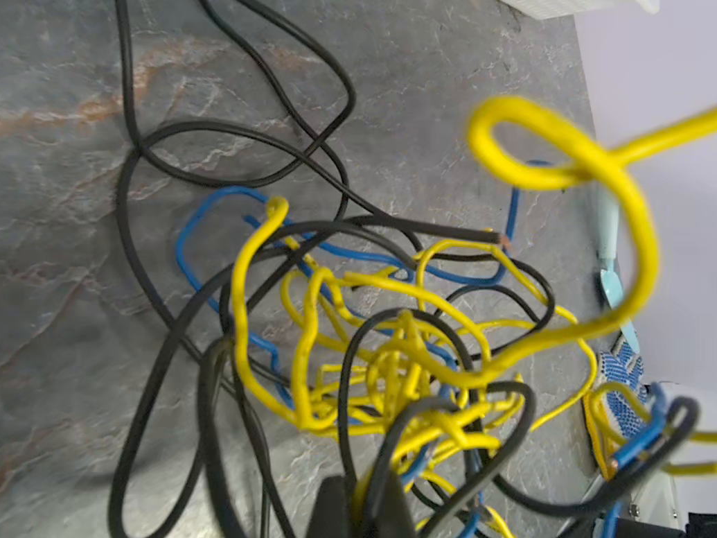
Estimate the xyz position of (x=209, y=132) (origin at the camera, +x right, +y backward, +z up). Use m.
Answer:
(-0.058, -0.179, 0.051)

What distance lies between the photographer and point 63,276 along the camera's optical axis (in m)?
0.138

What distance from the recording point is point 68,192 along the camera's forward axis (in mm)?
141

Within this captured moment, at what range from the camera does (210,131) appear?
0.180 meters

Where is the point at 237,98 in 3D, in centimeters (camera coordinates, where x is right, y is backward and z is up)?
(-5.1, -19.1, 6.7)

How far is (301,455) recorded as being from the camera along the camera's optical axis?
0.642ft

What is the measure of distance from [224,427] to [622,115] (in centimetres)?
67.4

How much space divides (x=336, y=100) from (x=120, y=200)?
12.4cm

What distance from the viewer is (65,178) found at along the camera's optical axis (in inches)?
5.53

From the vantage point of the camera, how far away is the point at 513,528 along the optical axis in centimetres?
31.7

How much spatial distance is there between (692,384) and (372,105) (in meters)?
0.613

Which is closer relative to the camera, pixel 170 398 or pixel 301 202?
pixel 170 398

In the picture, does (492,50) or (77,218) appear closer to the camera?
(77,218)

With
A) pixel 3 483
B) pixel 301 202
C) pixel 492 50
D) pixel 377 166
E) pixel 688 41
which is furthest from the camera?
pixel 688 41

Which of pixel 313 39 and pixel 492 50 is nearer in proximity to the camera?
pixel 313 39

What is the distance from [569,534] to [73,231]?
0.389 metres

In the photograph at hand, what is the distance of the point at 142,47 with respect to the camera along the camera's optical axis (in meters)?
0.162

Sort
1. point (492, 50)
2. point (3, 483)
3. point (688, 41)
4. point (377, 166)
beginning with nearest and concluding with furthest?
point (3, 483) < point (377, 166) < point (492, 50) < point (688, 41)

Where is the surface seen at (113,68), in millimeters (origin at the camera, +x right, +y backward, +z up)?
(-84, -154, 64)

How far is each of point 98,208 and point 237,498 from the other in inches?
4.17

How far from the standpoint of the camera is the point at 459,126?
1.087ft

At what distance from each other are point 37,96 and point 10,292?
5.5cm

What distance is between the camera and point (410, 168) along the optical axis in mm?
278
